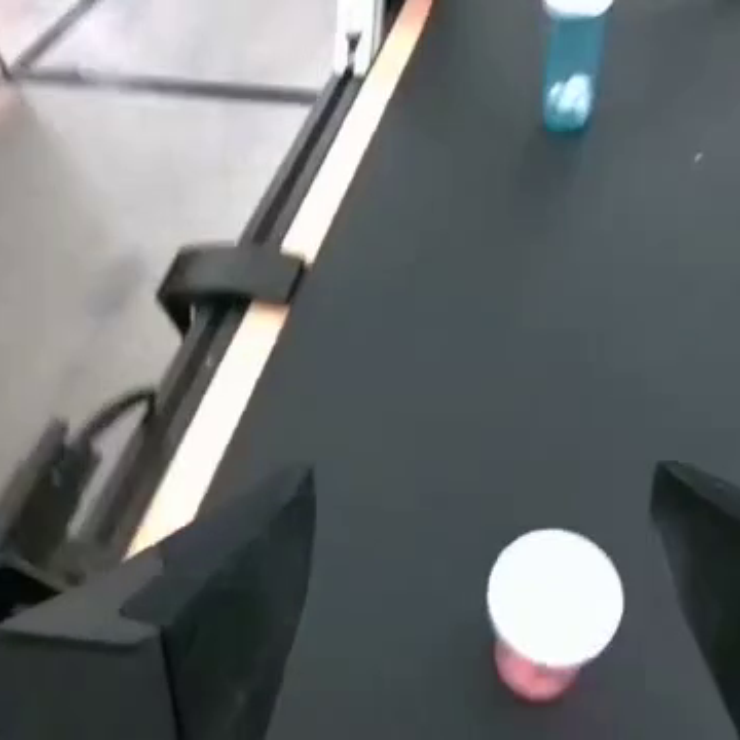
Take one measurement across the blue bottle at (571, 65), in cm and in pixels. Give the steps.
True span ≈ 2.3 cm
Endpoints: (545, 65), (599, 65)
Span in pixels = 599 - 545 = 54 px
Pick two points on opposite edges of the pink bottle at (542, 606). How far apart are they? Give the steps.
True span ≈ 2.7 cm
Endpoints: (494, 561), (596, 657)
Span in pixels = √((596 - 494)² + (657 - 561)²) = 140 px
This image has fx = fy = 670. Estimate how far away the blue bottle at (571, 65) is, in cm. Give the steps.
Distance from the camera = focal length × true span / span in pixels = 670 × 2.3 / 54 = 28.5 cm
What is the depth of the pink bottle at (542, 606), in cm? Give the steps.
Distance from the camera = focal length × true span / span in pixels = 670 × 2.7 / 140 = 12.9 cm
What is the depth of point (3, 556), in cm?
16.7
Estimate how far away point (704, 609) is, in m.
0.090
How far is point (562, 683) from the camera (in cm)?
16.3
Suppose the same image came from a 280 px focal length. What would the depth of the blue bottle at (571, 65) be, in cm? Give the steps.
Distance from the camera = focal length × true span / span in pixels = 280 × 2.3 / 54 = 11.9 cm
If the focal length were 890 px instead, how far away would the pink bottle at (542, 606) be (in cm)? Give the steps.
Distance from the camera = focal length × true span / span in pixels = 890 × 2.7 / 140 = 17.2 cm
